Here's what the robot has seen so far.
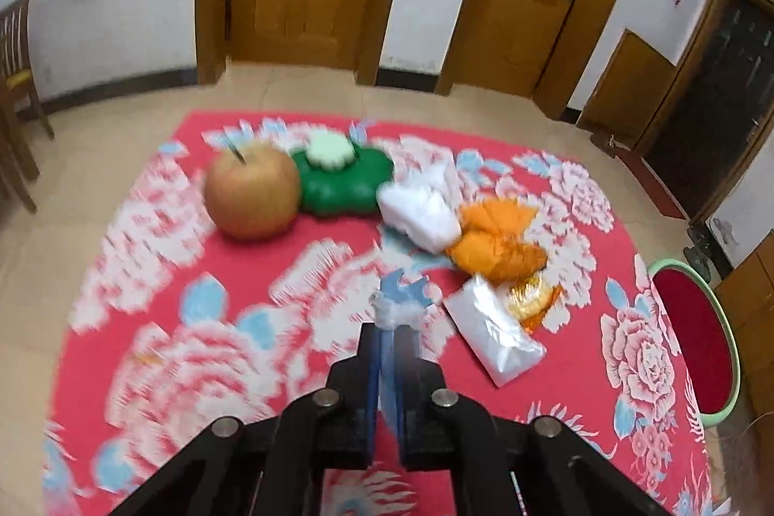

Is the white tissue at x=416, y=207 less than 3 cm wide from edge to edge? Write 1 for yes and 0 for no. 0
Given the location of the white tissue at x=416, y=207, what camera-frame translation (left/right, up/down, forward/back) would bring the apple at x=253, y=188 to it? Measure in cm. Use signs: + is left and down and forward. -10.3, 0.9, 3.7
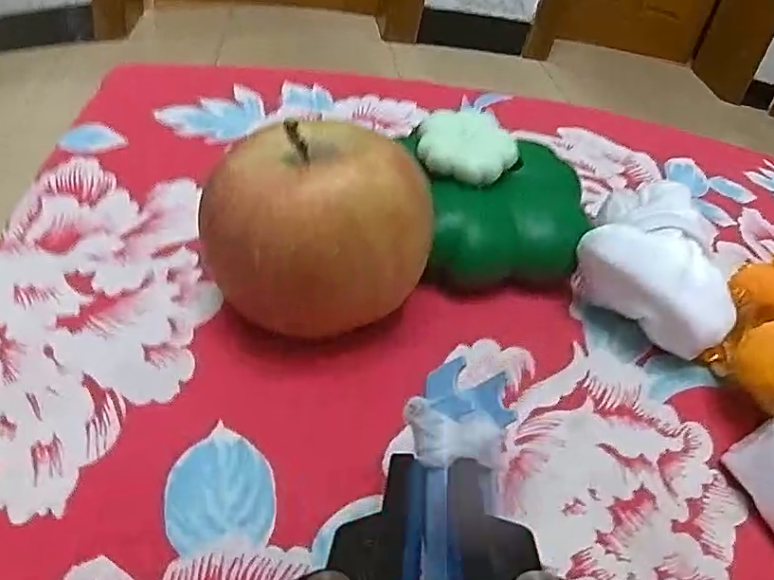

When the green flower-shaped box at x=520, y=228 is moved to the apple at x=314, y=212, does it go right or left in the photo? left
